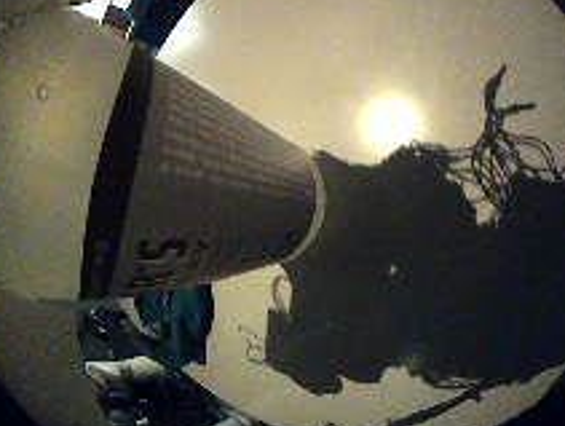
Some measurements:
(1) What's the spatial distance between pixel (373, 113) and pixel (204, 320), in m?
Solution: About 0.277 m.
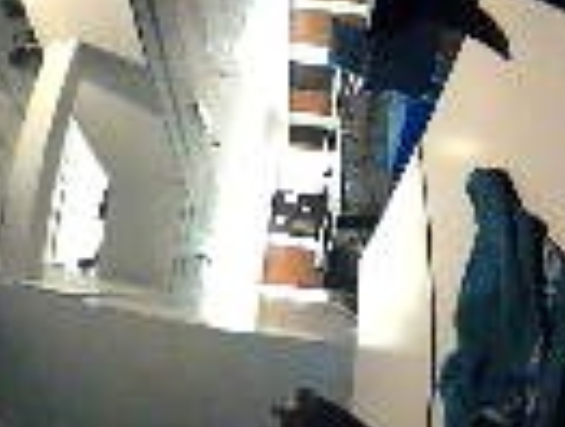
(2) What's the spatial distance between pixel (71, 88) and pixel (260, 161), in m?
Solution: About 3.548 m.
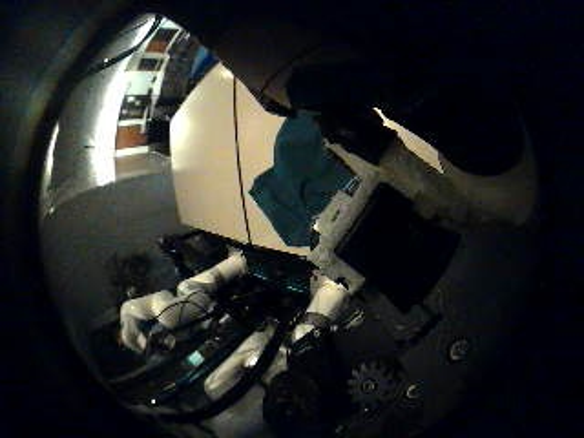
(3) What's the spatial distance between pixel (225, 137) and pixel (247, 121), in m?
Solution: About 0.122 m.
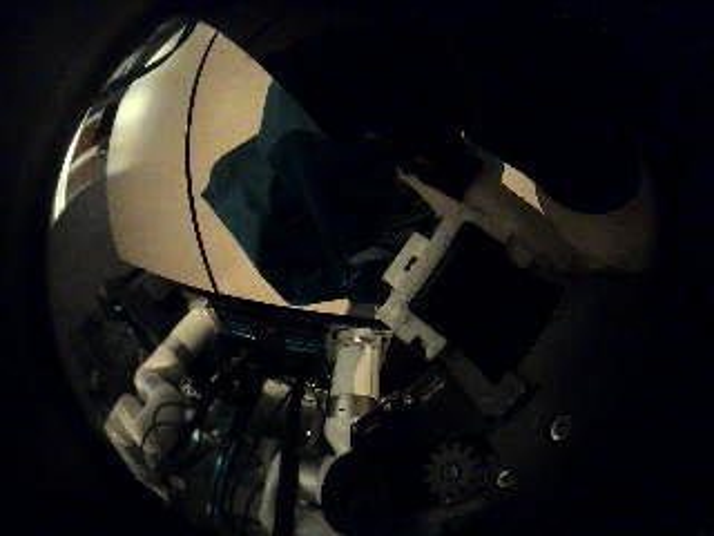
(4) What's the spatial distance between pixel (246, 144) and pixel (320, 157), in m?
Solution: About 0.105 m.
